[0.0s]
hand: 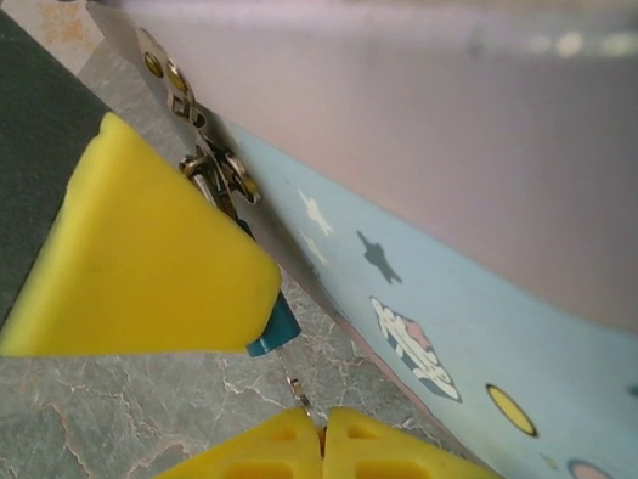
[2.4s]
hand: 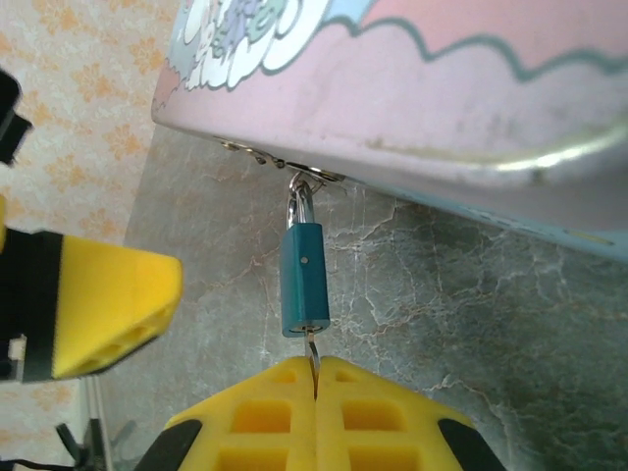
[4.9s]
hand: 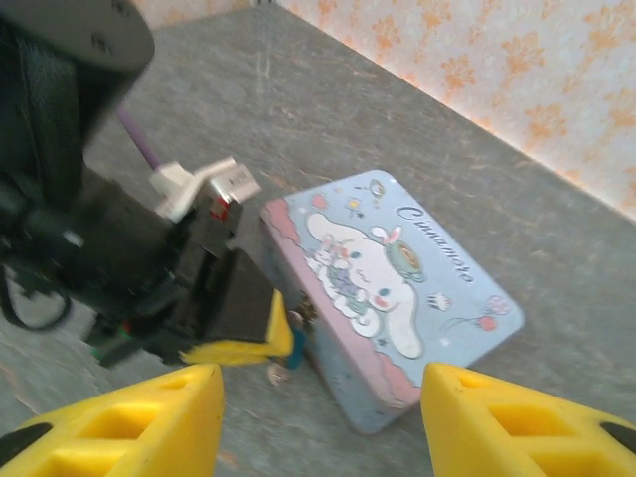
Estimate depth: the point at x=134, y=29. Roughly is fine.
0.14 metres
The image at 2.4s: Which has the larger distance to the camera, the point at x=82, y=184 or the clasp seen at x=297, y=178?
the point at x=82, y=184
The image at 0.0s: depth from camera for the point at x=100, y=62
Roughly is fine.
0.53 metres
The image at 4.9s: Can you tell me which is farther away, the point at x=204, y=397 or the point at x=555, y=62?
the point at x=555, y=62
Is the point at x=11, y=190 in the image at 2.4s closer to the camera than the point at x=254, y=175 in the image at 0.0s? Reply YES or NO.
NO
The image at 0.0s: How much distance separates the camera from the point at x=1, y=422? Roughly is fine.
0.30 metres
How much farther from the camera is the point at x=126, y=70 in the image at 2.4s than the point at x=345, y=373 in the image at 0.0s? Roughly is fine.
0.43 metres
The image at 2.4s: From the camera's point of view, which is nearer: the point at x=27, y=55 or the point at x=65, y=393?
the point at x=27, y=55
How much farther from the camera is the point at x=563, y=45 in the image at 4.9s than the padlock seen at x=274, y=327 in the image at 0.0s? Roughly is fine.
0.38 metres
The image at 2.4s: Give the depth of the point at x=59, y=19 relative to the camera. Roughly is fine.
0.54 metres
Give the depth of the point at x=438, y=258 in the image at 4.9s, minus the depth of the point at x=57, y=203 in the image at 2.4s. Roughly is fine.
-0.28 metres
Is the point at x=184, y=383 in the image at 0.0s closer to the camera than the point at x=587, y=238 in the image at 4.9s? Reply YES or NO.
YES
